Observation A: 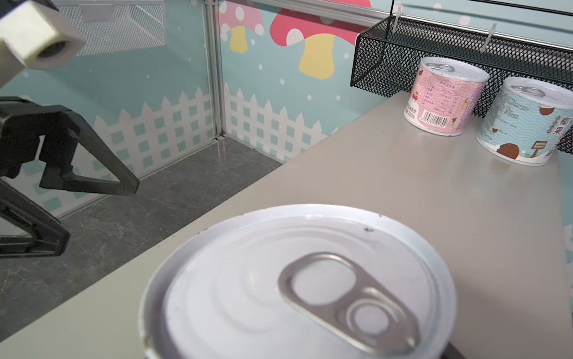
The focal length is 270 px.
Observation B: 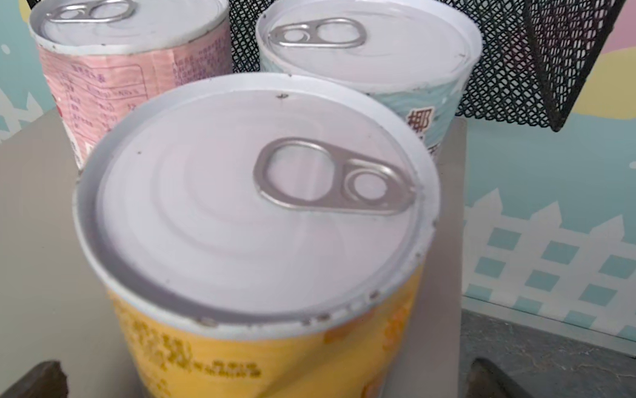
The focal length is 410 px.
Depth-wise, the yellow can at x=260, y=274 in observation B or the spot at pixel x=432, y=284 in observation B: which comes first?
Closer: the yellow can at x=260, y=274 in observation B
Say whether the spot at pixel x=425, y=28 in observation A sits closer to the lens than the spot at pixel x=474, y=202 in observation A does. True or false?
False.
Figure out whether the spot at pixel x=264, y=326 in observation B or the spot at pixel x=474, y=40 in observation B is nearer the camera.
The spot at pixel x=264, y=326 in observation B is nearer the lens.
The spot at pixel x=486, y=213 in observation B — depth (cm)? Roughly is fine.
I'd estimate 52cm.
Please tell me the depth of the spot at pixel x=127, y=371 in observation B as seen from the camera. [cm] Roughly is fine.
Maybe 12cm.
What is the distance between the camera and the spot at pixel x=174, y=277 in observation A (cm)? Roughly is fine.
8cm from the camera.
